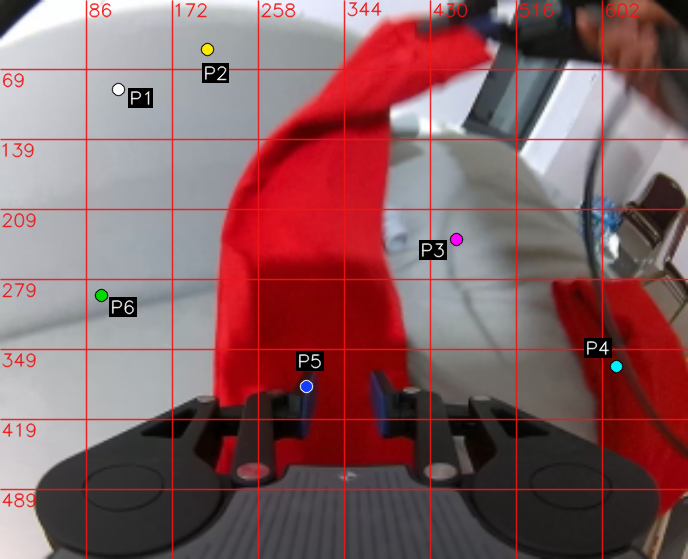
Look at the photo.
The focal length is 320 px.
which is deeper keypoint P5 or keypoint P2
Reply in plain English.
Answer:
Out of keypoint P5 and keypoint P2, the one further from the camera is keypoint P2.
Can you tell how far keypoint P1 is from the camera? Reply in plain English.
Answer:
The estimated depth of keypoint P1 from the camera is 14.8 cm.
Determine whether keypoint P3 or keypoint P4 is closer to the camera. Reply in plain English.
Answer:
From the camera's viewpoint, the closer of keypoint P3 and keypoint P4 is keypoint P4.
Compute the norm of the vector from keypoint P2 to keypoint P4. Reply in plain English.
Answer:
The 3D distance between keypoint P2 and keypoint P4 comes to 40.2 cm.
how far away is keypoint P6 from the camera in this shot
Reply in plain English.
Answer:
Keypoint P6 appears at a camera distance of 21.7 cm.
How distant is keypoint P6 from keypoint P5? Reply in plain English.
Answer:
A string stretched from keypoint P5 to keypoint P6 would measure 22.7 cm.
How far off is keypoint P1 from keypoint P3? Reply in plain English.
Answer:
distance from keypoint P3 to keypoint P1 is roughly 32.3 cm
